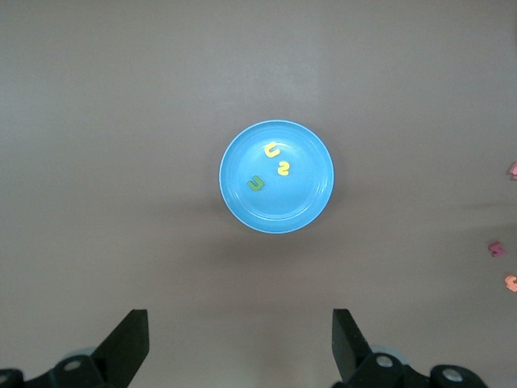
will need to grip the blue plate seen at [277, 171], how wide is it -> Roughly 19.5 cm
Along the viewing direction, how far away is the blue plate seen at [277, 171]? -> Roughly 55.4 cm
